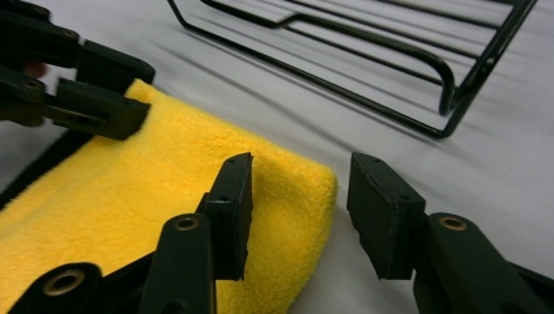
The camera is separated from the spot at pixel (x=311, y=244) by 9.1 cm.
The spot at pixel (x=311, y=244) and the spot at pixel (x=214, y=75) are 13.2 cm apart.
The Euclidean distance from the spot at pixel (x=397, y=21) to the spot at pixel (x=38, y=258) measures 21.4 cm.
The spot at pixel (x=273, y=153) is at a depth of 10.2 cm.
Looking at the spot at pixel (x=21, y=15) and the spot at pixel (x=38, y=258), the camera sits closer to the spot at pixel (x=38, y=258).
